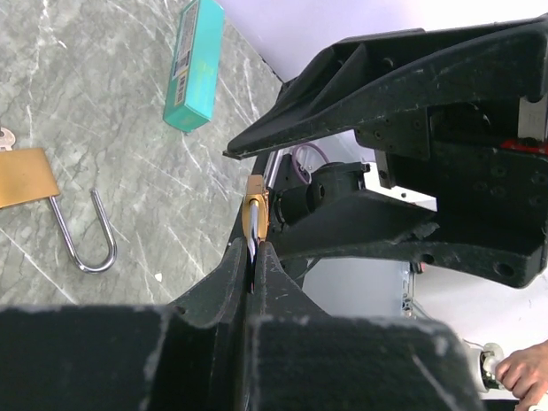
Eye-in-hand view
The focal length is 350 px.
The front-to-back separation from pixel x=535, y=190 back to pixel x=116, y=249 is 0.214 metres.
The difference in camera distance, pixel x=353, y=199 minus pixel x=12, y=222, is -0.085 metres.
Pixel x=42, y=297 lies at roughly 0.293 metres from the camera.
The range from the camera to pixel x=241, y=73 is 0.563 metres.
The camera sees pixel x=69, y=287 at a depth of 0.311 metres.
